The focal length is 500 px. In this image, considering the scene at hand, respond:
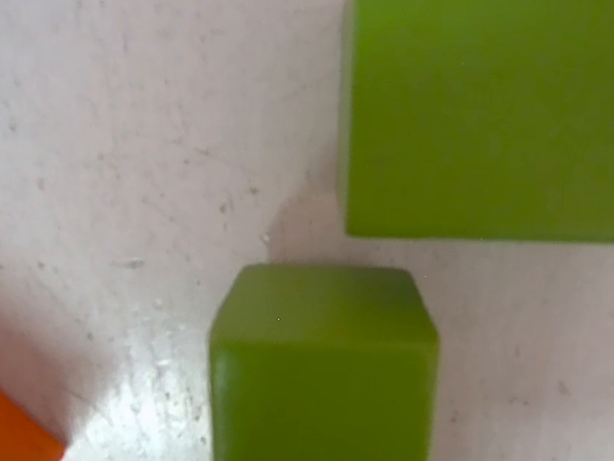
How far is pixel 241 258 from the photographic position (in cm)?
9.4

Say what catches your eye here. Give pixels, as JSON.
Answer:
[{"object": "green block", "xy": [322, 445]}]

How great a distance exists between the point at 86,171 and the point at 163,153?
14 millimetres

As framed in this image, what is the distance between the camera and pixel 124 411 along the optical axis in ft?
0.337

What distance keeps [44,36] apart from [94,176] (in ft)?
0.072

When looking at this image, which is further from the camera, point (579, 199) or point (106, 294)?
point (106, 294)

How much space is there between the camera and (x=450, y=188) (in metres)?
0.061

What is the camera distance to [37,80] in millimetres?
87

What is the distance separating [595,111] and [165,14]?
0.066 meters

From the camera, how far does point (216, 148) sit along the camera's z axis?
0.294 feet

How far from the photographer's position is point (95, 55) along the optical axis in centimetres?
8.6

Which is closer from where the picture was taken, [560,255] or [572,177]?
[572,177]

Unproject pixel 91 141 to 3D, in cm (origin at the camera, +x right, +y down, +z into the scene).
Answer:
(-3.7, -1.4, 9.0)

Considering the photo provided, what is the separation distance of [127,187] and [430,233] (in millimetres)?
57

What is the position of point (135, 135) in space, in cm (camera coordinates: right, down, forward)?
(-3.0, -1.5, 8.9)

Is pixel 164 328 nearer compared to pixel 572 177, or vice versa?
pixel 572 177

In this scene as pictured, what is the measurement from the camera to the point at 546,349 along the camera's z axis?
0.097 m

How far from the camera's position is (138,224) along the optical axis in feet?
0.306
